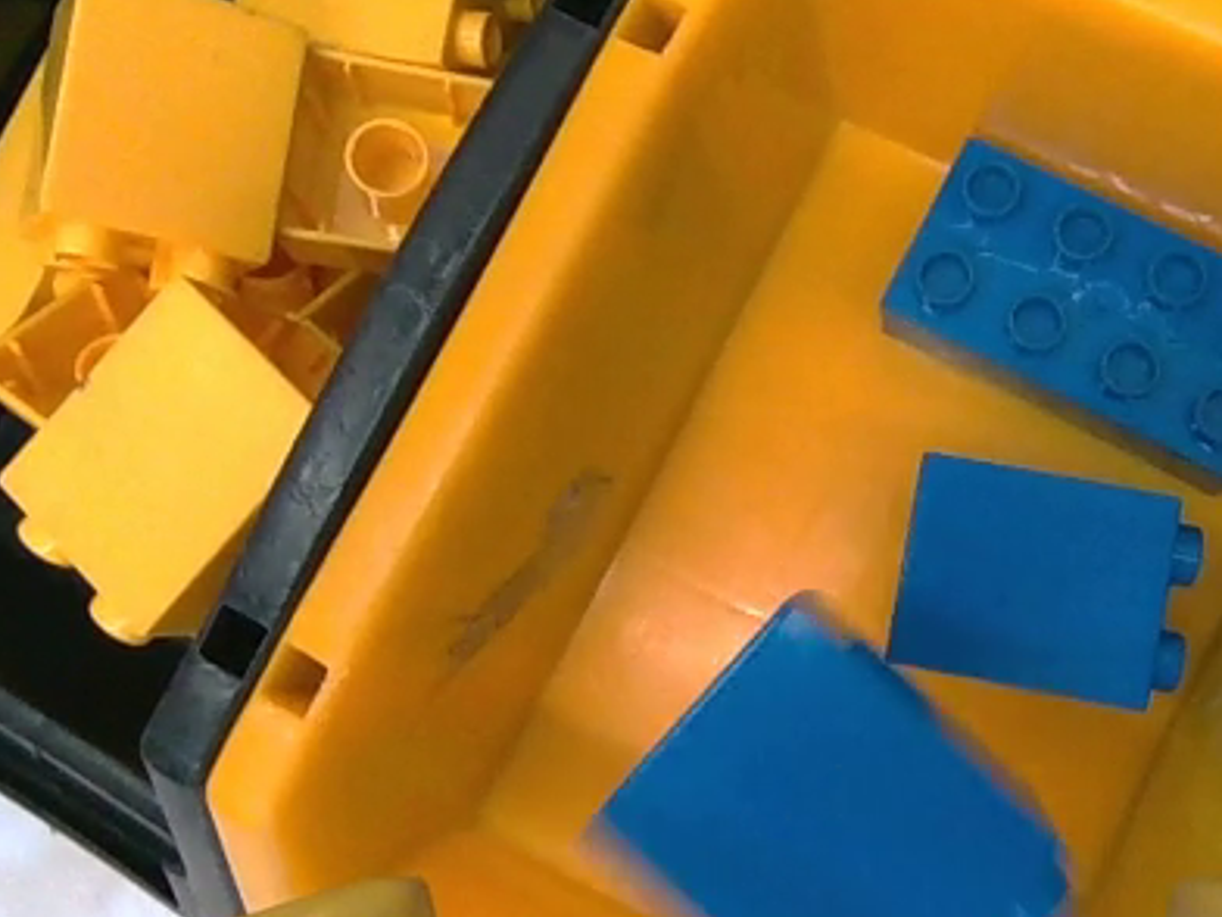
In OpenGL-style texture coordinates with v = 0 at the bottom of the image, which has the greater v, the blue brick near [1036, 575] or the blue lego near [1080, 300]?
the blue lego
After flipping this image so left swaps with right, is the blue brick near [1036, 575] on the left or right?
left
